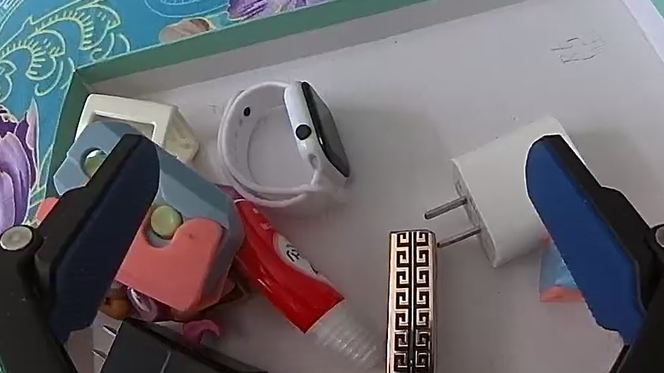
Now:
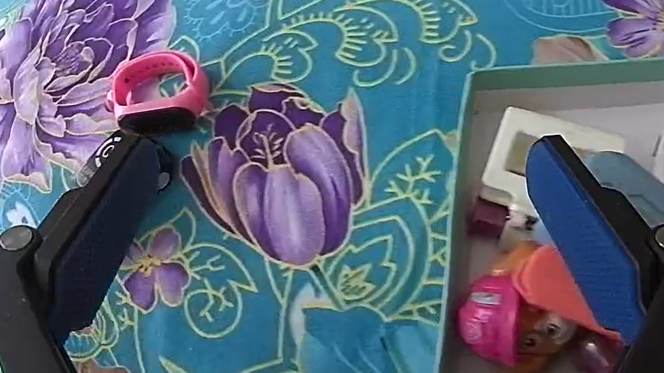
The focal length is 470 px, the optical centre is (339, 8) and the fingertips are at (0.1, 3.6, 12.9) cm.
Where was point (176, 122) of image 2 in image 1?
out of view
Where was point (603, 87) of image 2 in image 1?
[192, 62]
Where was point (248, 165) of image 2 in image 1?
out of view
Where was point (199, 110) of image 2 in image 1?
out of view
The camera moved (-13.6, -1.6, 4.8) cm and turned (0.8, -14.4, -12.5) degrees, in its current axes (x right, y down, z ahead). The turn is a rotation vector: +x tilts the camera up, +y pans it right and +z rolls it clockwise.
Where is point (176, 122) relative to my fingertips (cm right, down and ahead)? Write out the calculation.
In image 1: out of view, so can't triangulate
Depth ≈ 22.4 cm
Right of the camera ≈ -8.3 cm
Down from the camera ≈ 5.8 cm
Offset = (right, down, depth) − fingertips = (-8.3, 5.8, 22.4) − (0.1, 3.6, 12.9) = (-8.4, 2.2, 9.5) cm
Between the fingers? no
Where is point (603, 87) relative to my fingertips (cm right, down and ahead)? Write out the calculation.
In image 1: (192, 62)
Lens distortion: too large to triangulate
Depth ≈ 18.2 cm
Right of the camera ≈ 11.6 cm
Down from the camera ≈ 3.5 cm
Offset = (right, down, depth) − fingertips = (11.6, 3.5, 18.2) − (0.1, 3.6, 12.9) = (11.5, -0.1, 5.3) cm
Between the fingers? no
